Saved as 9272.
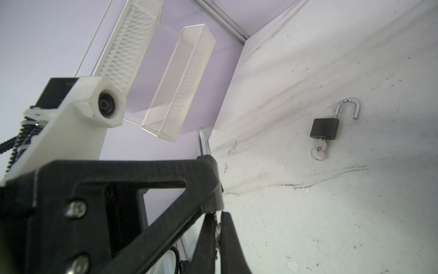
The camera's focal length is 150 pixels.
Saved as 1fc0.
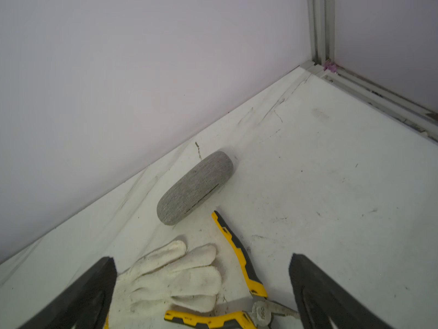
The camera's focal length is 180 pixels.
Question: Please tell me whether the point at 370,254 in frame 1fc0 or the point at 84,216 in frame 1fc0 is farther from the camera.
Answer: the point at 84,216 in frame 1fc0

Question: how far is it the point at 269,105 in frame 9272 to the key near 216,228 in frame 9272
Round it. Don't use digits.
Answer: thirteen inches

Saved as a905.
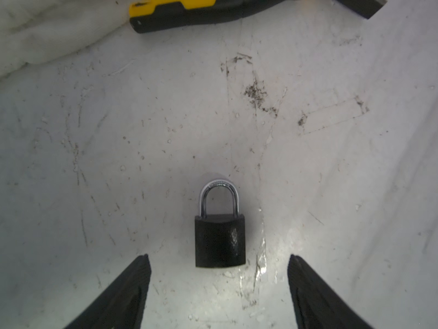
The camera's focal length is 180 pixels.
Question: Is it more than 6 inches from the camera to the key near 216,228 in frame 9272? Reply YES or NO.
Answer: NO

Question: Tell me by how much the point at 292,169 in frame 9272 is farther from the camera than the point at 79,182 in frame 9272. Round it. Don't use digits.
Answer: seven inches

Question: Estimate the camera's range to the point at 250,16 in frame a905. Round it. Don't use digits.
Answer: five inches

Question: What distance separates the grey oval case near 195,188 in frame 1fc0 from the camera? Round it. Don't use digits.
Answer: twelve inches

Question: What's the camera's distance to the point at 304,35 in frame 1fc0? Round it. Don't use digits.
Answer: sixteen inches

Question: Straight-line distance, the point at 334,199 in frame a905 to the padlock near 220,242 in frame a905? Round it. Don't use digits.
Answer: three inches

